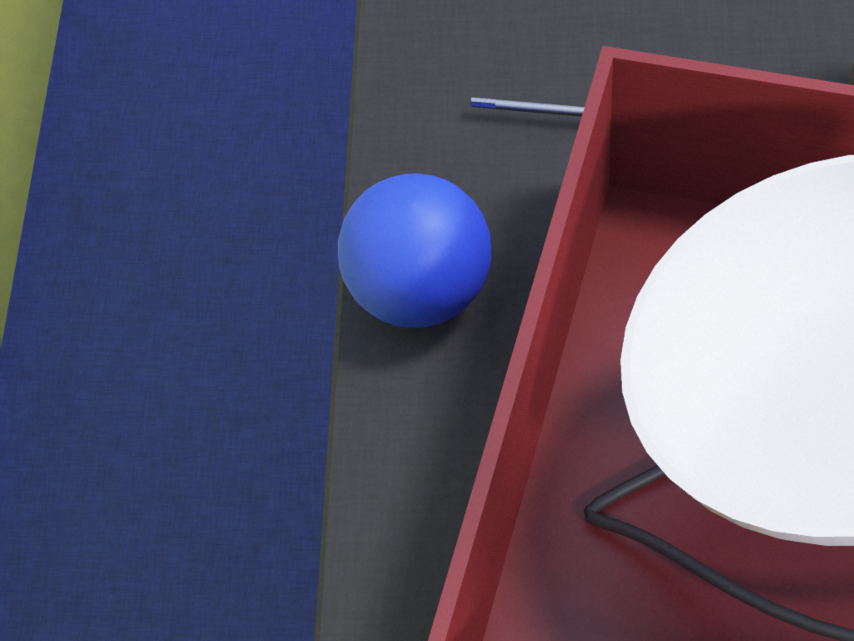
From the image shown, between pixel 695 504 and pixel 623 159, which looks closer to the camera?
pixel 695 504

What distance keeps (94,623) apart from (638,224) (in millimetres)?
835

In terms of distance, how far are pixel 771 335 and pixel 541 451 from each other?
94 millimetres

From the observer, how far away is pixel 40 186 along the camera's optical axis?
1818mm

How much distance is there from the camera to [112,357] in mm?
1708

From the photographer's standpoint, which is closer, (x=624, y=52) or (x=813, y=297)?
(x=813, y=297)

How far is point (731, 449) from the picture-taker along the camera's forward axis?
28.17 inches

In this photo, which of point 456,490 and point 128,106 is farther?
point 128,106

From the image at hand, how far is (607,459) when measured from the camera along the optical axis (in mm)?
775

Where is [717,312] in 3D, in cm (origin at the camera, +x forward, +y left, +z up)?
(74.2, -9.9, 0.3)

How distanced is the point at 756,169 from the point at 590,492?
5.74 inches

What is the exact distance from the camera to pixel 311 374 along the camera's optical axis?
5.545 ft

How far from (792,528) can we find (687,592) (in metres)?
0.097

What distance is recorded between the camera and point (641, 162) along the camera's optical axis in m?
0.835

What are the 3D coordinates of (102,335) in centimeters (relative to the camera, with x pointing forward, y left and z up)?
(172.2, 25.6, -1.2)

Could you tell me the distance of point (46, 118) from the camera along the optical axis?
1.863 meters

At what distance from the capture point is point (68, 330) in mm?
1726

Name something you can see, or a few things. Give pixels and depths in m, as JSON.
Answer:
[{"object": "ball", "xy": [414, 250], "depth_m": 0.775}]
